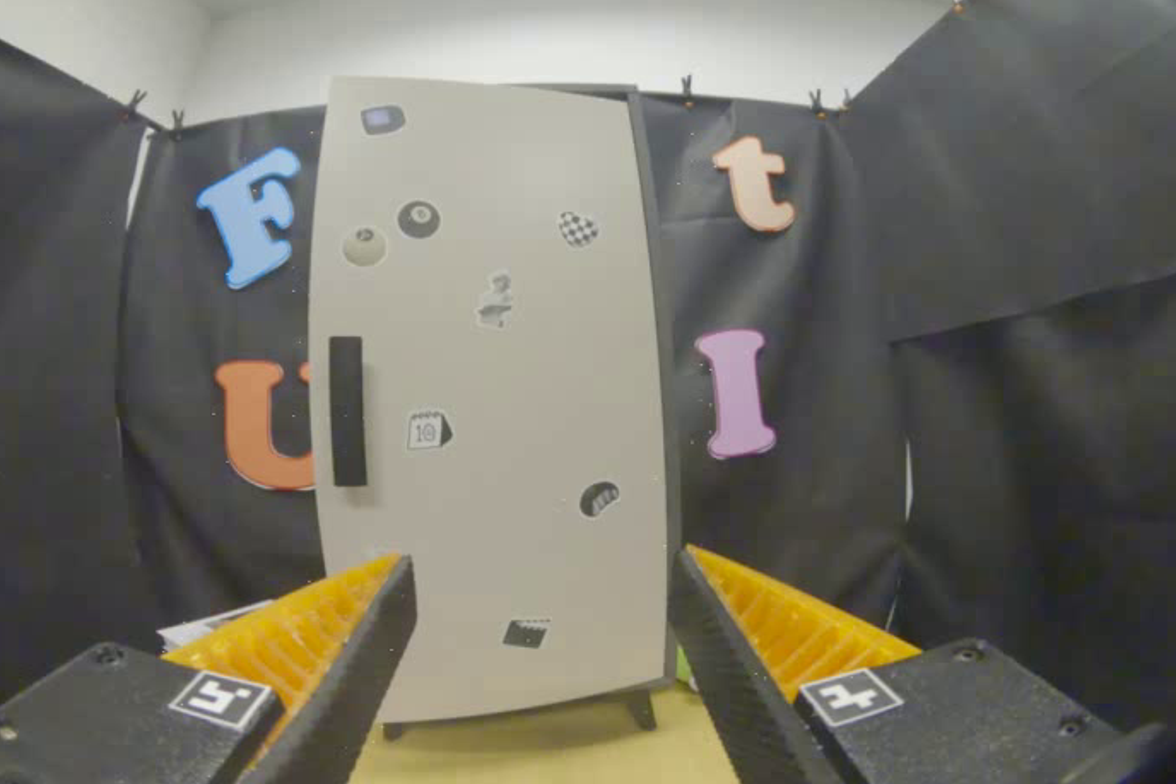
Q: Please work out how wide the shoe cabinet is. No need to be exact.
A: Something like 33 centimeters.
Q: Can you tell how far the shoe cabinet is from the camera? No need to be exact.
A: It's roughly 49 centimeters from the lens.
